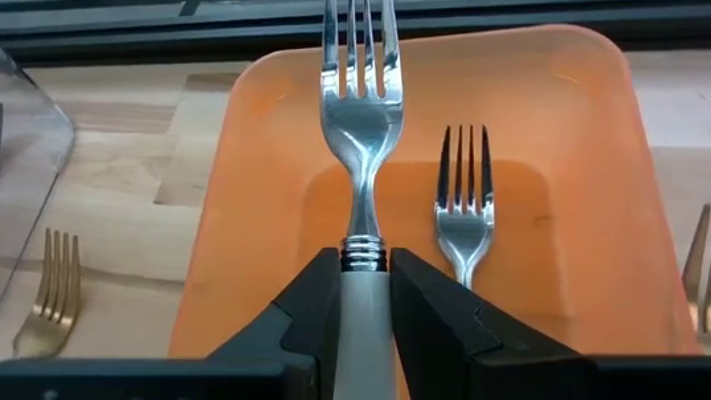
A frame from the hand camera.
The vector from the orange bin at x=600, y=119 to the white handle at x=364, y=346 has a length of 102 millimetres.
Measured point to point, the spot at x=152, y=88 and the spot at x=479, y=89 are 200 millimetres apart.
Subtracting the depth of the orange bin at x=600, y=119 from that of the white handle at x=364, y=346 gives -40 millimetres.
